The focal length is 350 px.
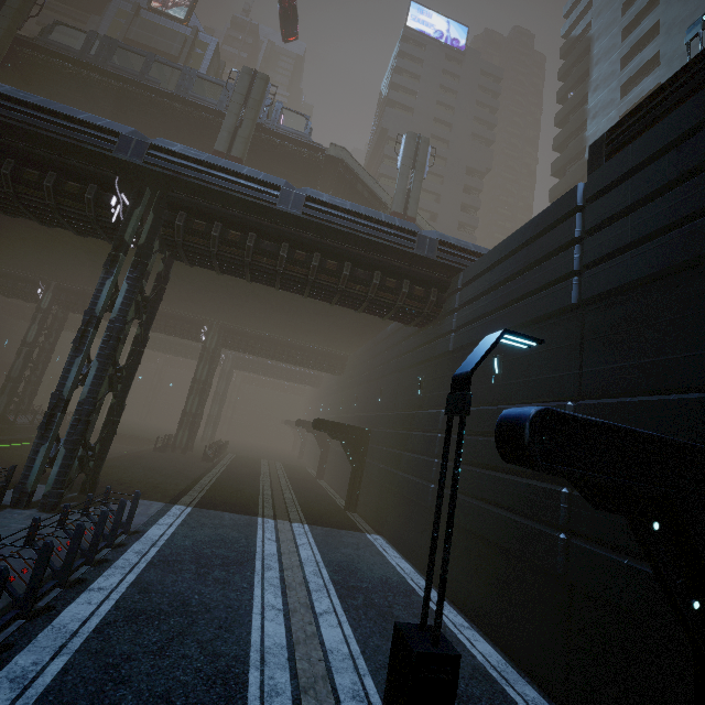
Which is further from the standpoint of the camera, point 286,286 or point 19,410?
point 19,410

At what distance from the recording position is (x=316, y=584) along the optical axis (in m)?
10.0

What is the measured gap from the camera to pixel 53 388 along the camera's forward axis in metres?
54.0

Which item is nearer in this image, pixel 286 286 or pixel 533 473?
pixel 533 473

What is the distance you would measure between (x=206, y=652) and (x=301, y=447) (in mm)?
44407

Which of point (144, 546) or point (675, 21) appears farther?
point (675, 21)

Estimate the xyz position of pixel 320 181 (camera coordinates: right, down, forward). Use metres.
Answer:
(-3.10, -16.35, 33.66)

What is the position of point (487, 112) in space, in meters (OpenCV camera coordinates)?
(20.23, -35.92, 52.84)

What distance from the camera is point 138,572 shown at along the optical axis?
8664mm

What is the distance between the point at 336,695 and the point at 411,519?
8.94m

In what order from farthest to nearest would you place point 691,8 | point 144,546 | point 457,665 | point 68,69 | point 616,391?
point 68,69 → point 691,8 → point 144,546 → point 616,391 → point 457,665

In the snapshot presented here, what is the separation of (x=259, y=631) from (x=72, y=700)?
325 centimetres

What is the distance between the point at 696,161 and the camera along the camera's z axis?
656 centimetres

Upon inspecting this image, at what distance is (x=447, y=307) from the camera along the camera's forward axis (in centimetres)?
1549

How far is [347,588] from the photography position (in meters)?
10.2

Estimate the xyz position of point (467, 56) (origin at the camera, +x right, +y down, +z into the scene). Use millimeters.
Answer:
(17634, -45309, 54000)

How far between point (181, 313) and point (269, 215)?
22.3 m

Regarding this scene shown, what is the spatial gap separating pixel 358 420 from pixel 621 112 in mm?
31227

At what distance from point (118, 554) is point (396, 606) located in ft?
24.9

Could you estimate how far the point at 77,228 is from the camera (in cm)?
1444

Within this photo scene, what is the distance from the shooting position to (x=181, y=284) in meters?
24.4

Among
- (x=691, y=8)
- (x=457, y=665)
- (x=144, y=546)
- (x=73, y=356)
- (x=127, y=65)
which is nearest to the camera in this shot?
(x=457, y=665)

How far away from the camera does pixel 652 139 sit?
7.58 meters
